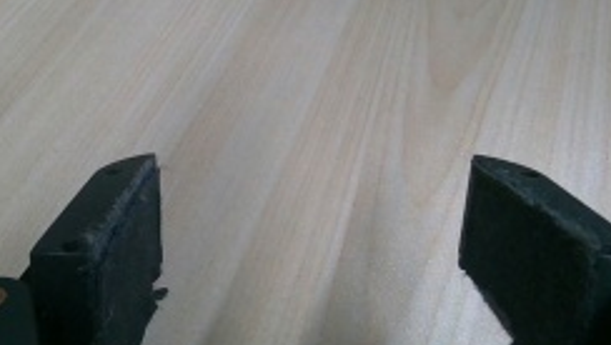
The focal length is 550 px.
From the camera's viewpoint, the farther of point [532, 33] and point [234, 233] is point [532, 33].
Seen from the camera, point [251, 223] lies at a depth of 14.5cm.
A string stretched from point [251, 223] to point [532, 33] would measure 12.3cm.
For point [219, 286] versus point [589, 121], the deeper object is point [589, 121].
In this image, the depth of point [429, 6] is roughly 19.8cm.
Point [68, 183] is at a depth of 14.4cm.
